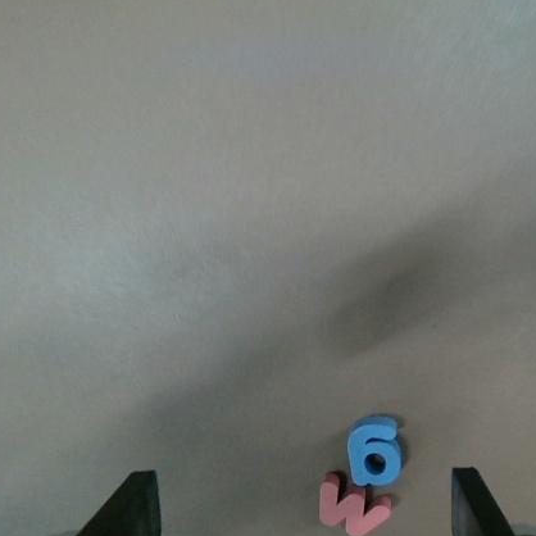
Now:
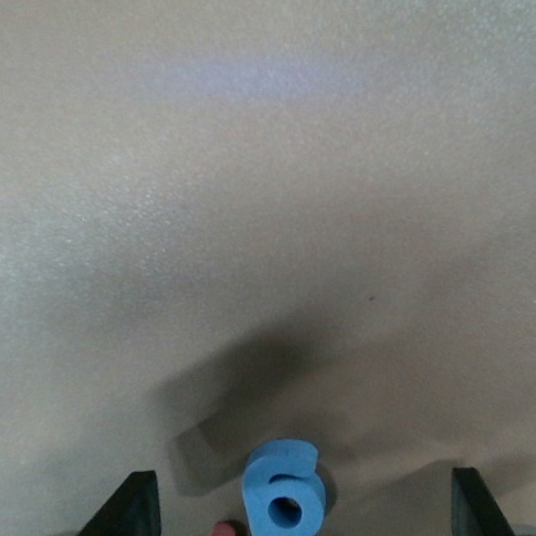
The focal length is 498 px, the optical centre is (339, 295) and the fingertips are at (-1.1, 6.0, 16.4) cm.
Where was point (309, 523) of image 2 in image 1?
[391, 472]
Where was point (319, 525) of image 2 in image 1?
[398, 473]
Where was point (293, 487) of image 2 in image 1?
[381, 447]
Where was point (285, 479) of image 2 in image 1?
[376, 441]
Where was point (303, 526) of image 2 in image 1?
[387, 473]
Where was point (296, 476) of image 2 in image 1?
[383, 439]
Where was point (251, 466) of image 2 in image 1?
[354, 432]
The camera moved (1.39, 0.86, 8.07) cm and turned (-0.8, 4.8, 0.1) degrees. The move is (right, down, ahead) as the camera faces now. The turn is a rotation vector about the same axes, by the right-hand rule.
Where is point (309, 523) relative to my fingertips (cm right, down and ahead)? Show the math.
Same point in image 1: (391, 472)
Lens distortion: small
Without the rotation = (391, 472) rotated by (0.8, -4.8, -0.1) degrees = (349, 463)
Disparity in y = 463 - 523 = -60 px
Pixels from centre = 463 - 295 = 168 px
Depth = (focal length · move down - pixels from centre · move ahead) / disparity = (498 · 0.86 - 168 · 8.07) / (-60) = (428.28 - 1355.76) / (-60) = -927.48 / (-60) = 15.5 cm
Right of the camera = (x - centre x) · depth / focal length = (309 - 339) · 15.5 / 498 = -0.9 cm
Down from the camera = (y - centre y) · depth / focal length = (523 - 295) · 15.5 / 498 = 7.1 cm
From the fingertips = (right, down, depth) - fingertips = (-0.9, 7.1, 15.5) - (-1.1, 6.0, 16.4) = (0.2, 1.1, -0.9) cm
Between the fingers? maybe
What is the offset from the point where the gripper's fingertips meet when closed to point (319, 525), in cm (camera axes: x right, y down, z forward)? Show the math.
Same point in image 1: (398, 473)
Lens distortion: small
Without the rotation = (398, 473) rotated by (0.8, -4.8, -0.1) degrees = (356, 464)
Disparity in y = 464 - 525 = -61 px
Pixels from centre = 464 - 295 = 169 px
Depth = (focal length · move down - pixels from centre · move ahead) / disparity = (498 · 0.86 - 169 · 8.07) / (-61) = (428.28 - 1363.83) / (-61) = -935.55 / (-61) = 15.3 cm
Right of the camera = (x - centre x) · depth / focal length = (319 - 339) · 15.3 / 498 = -0.6 cm
Down from the camera = (y - centre y) · depth / focal length = (525 - 295) · 15.3 / 498 = 7.1 cm
From the fingertips = (right, down, depth) - fingertips = (-0.6, 7.1, 15.3) - (-1.1, 6.0, 16.4) = (0.5, 1.1, -1.1) cm
Between the fingers? maybe
